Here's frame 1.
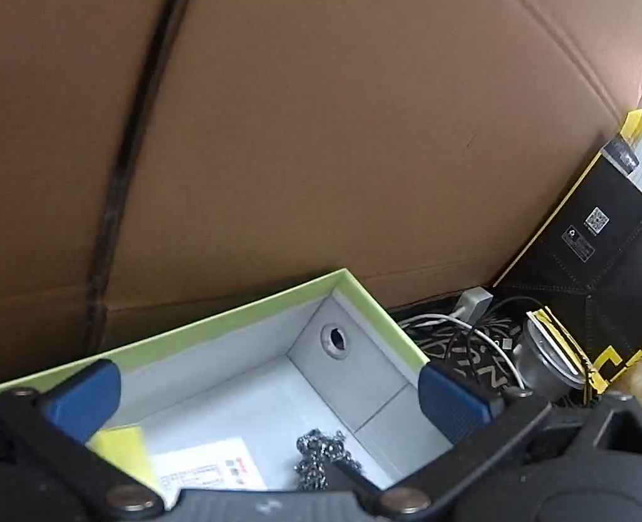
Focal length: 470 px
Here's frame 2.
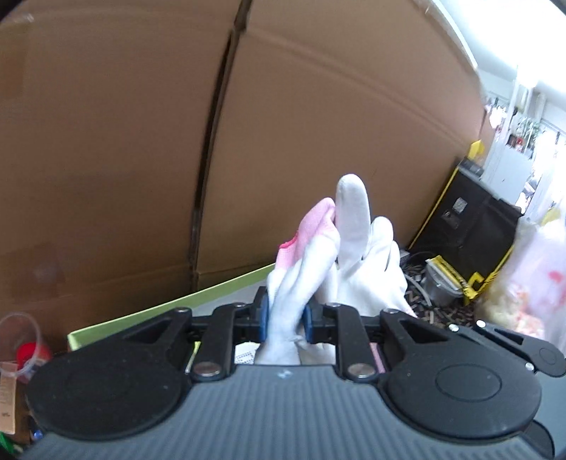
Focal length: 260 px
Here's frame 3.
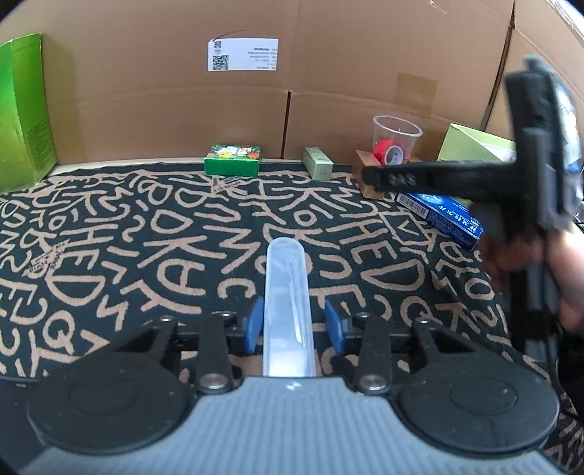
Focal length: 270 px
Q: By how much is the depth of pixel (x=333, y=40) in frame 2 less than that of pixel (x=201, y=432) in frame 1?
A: 69 mm.
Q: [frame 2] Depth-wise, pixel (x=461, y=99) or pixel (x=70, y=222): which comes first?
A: Pixel (x=70, y=222).
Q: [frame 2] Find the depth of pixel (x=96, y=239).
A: 167 mm.
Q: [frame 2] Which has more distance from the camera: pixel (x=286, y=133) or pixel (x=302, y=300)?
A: Pixel (x=286, y=133).
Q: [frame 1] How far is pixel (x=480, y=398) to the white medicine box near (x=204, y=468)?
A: 181 mm.
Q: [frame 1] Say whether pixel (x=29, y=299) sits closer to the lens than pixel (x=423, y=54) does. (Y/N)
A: Y.
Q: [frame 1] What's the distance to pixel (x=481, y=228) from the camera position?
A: 414 mm.
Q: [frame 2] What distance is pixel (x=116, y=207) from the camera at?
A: 166 mm.
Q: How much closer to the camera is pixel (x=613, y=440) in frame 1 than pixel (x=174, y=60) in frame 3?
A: 161 mm.
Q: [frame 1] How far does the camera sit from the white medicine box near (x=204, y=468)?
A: 232 mm.
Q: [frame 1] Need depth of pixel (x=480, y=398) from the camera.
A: 105 mm.
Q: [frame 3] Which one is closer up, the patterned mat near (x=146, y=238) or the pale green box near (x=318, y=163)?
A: The patterned mat.
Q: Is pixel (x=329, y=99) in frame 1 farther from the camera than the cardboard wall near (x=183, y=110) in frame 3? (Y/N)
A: N.
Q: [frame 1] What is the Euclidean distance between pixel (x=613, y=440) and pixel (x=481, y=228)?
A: 351 mm.
